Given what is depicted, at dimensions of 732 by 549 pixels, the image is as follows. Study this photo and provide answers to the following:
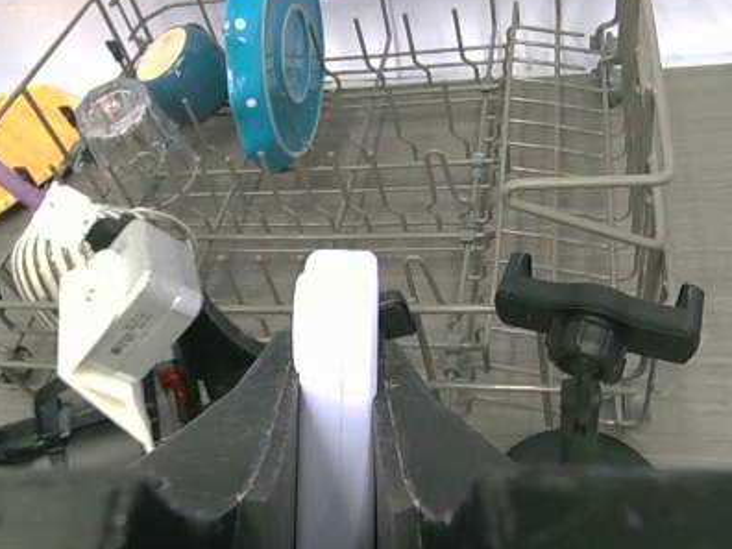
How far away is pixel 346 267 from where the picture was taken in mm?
116

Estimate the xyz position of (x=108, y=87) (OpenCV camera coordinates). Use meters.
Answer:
(-0.218, -0.158, 0.604)

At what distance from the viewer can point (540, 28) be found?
2.294 feet

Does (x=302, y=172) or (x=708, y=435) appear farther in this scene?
(x=302, y=172)

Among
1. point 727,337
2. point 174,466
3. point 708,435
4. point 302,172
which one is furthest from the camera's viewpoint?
point 302,172

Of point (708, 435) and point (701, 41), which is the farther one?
point (701, 41)

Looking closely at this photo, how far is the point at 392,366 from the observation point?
0.122 metres

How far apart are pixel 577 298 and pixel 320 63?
1.457 ft

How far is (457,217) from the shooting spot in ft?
1.991

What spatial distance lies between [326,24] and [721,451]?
54.1cm

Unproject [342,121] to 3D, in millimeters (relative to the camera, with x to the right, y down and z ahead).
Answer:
(-23, -152, 717)

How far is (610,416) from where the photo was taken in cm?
46.8

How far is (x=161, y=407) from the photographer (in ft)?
0.881

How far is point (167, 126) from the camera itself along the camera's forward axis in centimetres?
61.4

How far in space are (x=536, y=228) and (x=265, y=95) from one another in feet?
0.779

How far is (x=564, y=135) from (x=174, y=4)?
428 mm

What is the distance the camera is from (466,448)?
8.7cm

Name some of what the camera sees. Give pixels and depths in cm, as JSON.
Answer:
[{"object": "phone", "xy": [339, 439], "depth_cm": 10.7}]
